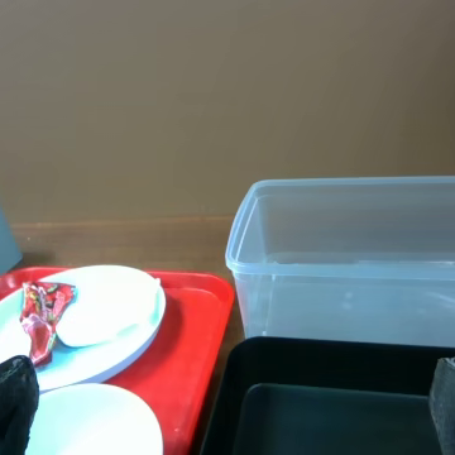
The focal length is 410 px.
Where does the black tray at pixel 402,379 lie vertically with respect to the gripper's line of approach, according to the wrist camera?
down 158 millimetres
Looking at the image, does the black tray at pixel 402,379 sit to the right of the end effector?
yes
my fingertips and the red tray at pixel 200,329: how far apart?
308 millimetres
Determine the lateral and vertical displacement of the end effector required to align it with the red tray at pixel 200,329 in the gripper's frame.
left 34 millimetres, then down 182 millimetres
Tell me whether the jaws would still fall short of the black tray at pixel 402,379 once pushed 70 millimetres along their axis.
yes
